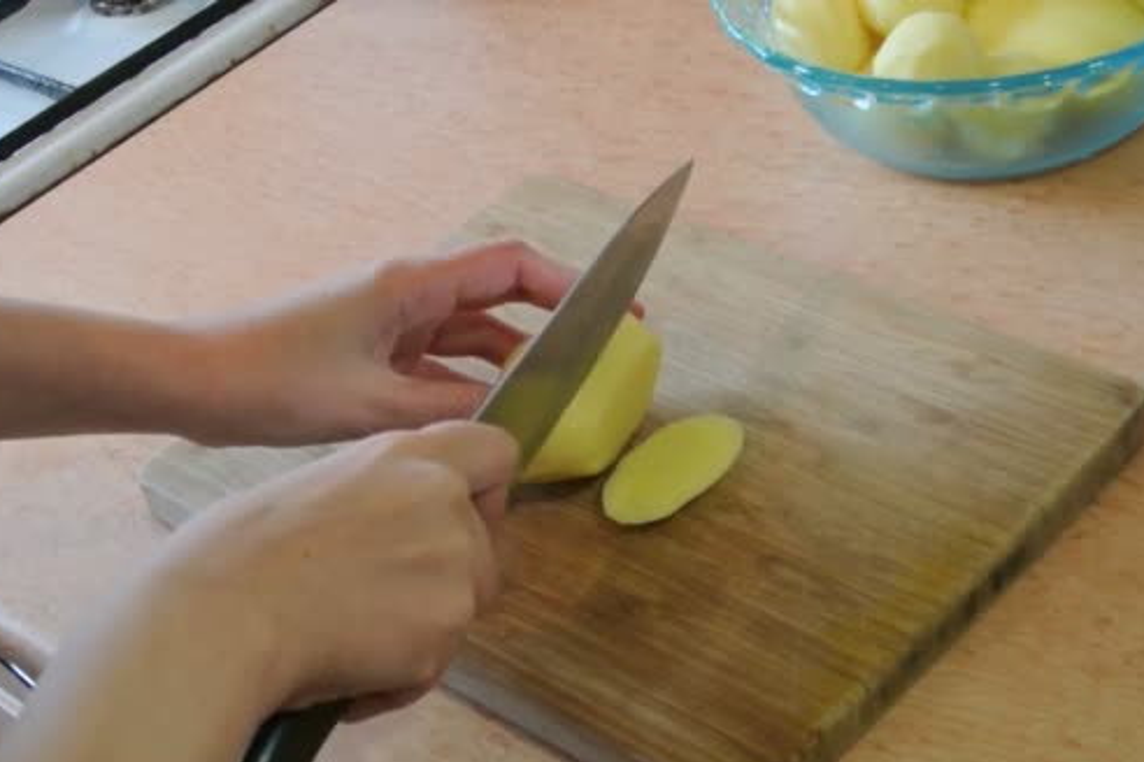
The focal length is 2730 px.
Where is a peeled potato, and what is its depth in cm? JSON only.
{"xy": [603, 407], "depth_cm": 91.0}
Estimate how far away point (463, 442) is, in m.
0.834
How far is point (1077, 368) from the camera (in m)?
0.923
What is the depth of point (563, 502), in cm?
91.9
